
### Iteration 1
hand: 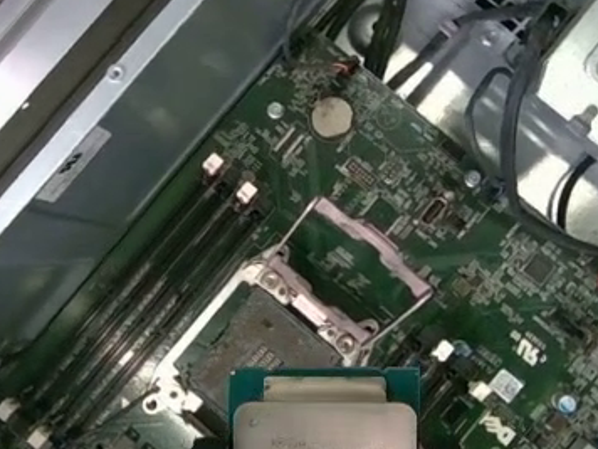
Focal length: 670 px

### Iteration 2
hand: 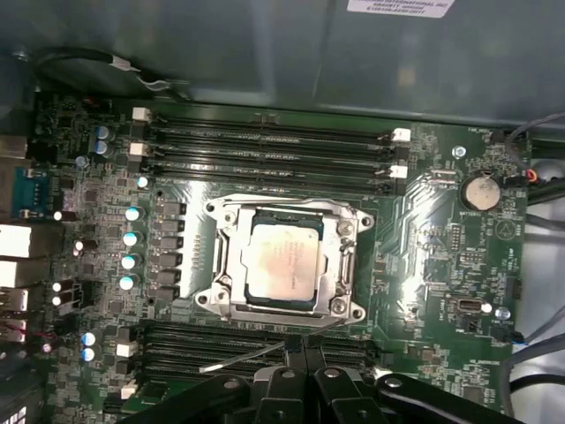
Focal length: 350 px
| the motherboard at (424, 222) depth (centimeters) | 21.0 |
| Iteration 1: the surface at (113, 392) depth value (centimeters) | 31.7 |
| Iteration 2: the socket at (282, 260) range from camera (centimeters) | 20.4 |
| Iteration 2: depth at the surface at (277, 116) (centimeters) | 21.0 |
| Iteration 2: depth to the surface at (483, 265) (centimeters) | 21.0 |
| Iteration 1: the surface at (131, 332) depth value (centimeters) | 31.7 |
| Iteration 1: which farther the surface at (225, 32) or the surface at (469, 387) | surface at (469, 387) |
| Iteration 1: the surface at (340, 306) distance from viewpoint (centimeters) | 32.0 |
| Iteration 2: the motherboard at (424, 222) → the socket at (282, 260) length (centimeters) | 8.8 |
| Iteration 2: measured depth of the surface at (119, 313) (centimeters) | 21.4 |
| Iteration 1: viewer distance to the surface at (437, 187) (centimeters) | 32.3 |
